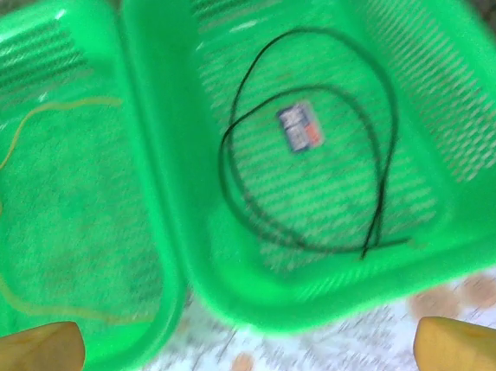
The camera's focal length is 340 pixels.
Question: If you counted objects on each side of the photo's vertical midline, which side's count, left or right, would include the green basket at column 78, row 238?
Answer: left

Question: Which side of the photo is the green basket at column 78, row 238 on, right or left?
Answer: left

